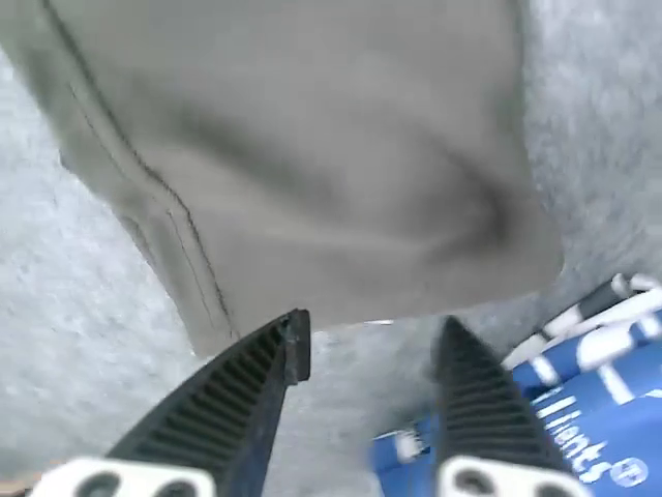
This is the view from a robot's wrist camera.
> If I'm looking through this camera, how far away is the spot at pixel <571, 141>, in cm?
around 19.2 centimeters
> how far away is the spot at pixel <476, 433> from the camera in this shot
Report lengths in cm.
around 8.6 centimeters
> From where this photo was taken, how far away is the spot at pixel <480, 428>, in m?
around 0.087 meters
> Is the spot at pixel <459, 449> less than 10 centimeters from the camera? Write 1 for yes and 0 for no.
1
